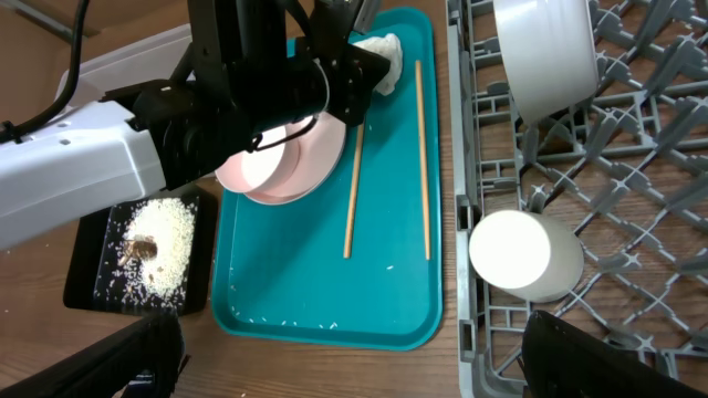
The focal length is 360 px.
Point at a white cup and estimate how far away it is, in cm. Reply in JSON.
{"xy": [524, 248], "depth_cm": 24.9}
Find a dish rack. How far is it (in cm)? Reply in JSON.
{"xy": [603, 167], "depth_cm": 32.5}
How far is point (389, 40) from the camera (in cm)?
42.2
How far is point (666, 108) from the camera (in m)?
0.32
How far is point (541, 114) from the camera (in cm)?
25.8
